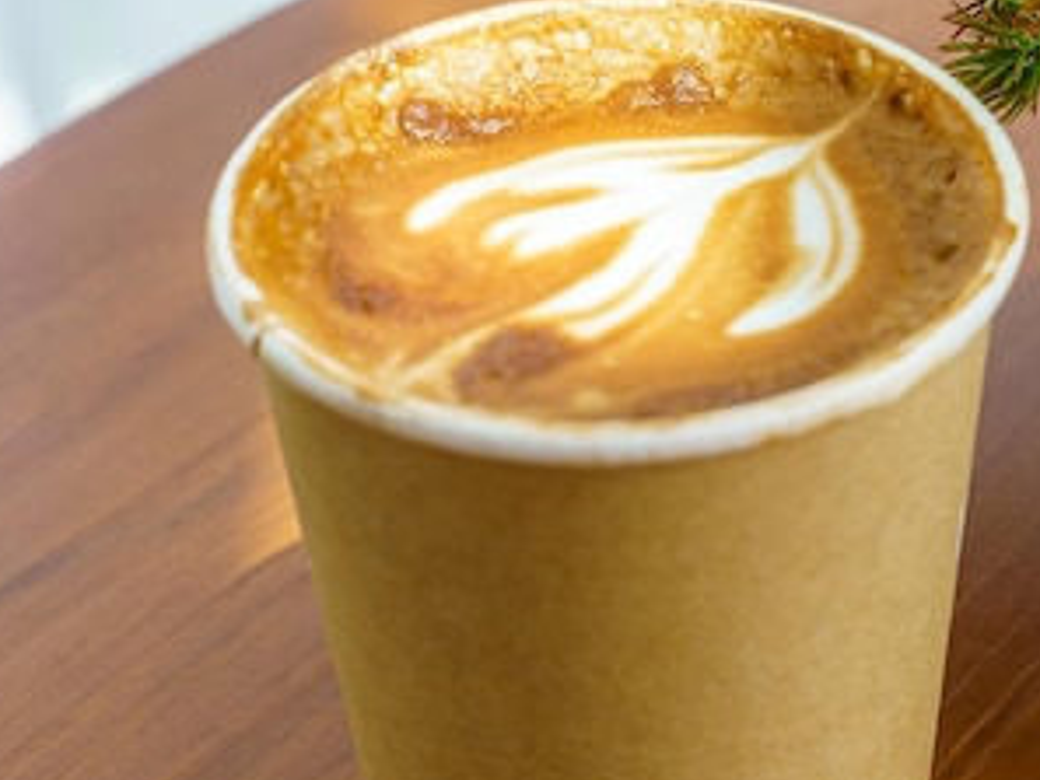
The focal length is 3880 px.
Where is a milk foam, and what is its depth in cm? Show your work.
Pixel: (618, 208)
Edge pixels: (232, 229), (1017, 194)
Apparent size = sqrt((1017 - 232)^2 + (229 - 194)^2) = 786 px
True size ≈ 8.7 cm
Distance from the camera = focal length * true size / apparent size = 3880 * 8.7 / 786 = 42.9 cm
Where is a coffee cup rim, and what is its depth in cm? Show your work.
Pixel: (628, 431)
Edge pixels: (229, 320), (1020, 264)
Apparent size = sqrt((1020 - 229)^2 + (320 - 264)^2) = 793 px
True size ≈ 7.9 cm
Distance from the camera = focal length * true size / apparent size = 3880 * 7.9 / 793 = 38.7 cm
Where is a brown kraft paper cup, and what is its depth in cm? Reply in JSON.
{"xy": [642, 659], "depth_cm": 40.4}
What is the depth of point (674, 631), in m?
0.403
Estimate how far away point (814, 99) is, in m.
0.450
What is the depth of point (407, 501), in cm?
39.3
